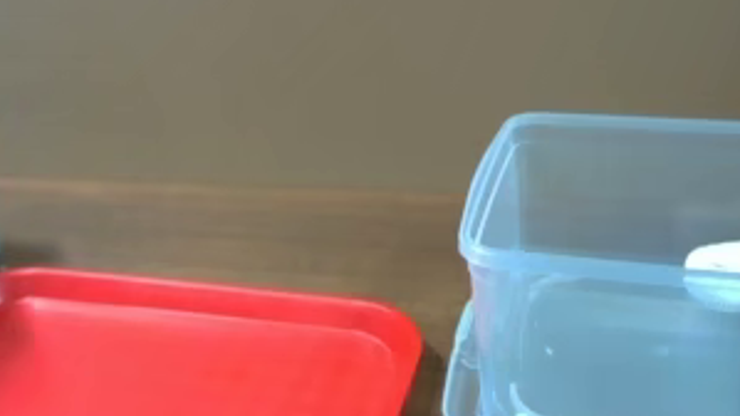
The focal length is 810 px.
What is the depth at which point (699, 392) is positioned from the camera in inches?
12.93

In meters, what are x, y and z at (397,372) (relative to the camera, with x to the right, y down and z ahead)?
(0.015, 0.085, 0.412)

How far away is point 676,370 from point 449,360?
124 millimetres

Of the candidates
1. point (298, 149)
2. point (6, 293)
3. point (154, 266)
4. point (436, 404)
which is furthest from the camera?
point (298, 149)

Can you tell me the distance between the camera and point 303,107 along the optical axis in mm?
636

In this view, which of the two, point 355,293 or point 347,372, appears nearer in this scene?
point 347,372

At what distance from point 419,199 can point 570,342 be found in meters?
0.294

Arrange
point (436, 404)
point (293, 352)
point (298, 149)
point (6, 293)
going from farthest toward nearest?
point (298, 149) → point (6, 293) → point (293, 352) → point (436, 404)

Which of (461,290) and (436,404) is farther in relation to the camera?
(461,290)

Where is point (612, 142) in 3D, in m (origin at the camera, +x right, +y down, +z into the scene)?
(0.140, -0.038, 0.455)

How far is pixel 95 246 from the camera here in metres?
0.582

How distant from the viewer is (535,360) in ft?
1.144

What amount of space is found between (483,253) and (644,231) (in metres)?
0.194

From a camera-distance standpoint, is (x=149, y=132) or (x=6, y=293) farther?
(x=149, y=132)

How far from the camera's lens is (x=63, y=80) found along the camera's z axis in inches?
26.47

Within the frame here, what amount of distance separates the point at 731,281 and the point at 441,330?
191 mm

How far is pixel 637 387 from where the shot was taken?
0.338 meters

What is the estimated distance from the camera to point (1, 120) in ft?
2.302

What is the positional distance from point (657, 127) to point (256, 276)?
0.265 metres

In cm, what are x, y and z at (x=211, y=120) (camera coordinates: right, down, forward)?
(-12.6, -7.0, 65.8)

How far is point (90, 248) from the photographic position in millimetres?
578

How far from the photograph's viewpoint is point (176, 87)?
0.653 metres

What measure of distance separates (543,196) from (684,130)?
0.089 m
